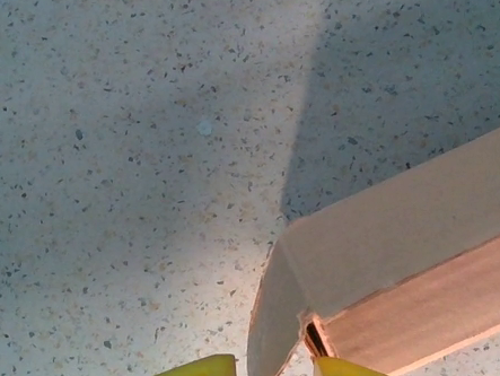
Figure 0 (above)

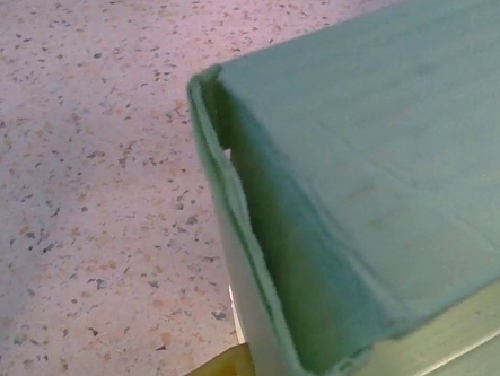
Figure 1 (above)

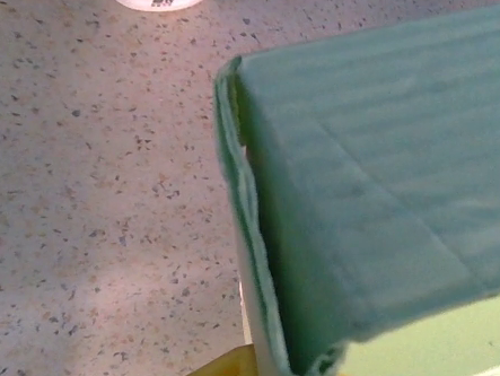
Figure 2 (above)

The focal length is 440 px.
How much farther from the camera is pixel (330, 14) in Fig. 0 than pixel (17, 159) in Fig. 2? 4.8 centimetres
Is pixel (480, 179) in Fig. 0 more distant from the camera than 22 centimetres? No
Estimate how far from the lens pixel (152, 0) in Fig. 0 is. 23.1 centimetres
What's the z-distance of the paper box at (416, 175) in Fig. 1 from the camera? 5.4 centimetres
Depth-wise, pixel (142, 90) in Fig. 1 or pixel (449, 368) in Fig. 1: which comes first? Pixel (449, 368) in Fig. 1
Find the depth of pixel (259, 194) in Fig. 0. 21.5 centimetres
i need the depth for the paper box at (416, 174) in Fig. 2 5.3 centimetres
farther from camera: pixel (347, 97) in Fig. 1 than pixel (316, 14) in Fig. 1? No
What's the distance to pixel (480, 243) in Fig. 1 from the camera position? 4.9 centimetres
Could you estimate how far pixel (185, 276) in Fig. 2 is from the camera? 19.7 centimetres
